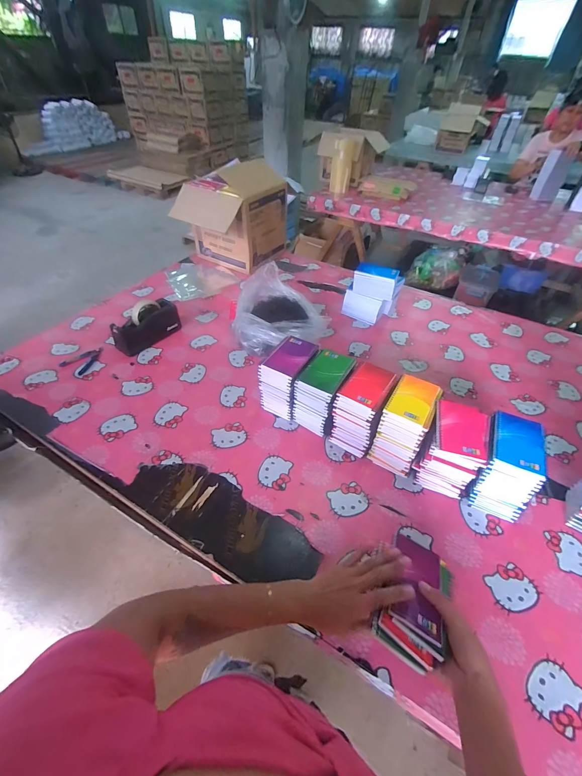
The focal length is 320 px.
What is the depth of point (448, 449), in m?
0.623
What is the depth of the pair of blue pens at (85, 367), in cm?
95.0
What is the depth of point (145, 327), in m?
0.961
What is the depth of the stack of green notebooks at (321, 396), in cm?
77.3
